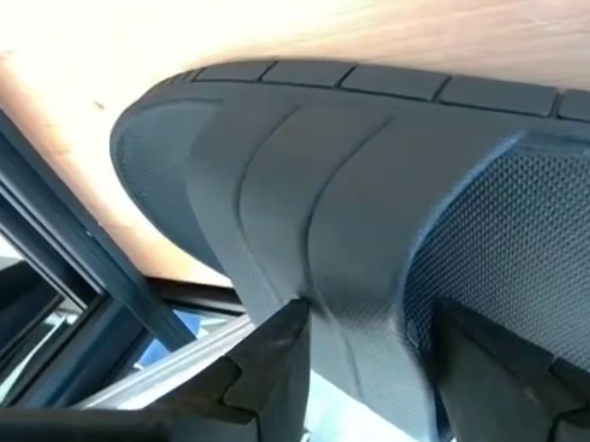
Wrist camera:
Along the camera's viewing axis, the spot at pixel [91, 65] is 17.3 centimeters out.
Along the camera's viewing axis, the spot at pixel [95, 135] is 20.5 centimeters out.
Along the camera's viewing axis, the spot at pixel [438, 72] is 11.4 centimeters out.
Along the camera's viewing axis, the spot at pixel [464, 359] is 8.3 centimeters out.
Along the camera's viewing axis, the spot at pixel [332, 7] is 11.5 centimeters out.
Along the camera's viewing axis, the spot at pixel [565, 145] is 8.7 centimeters out.
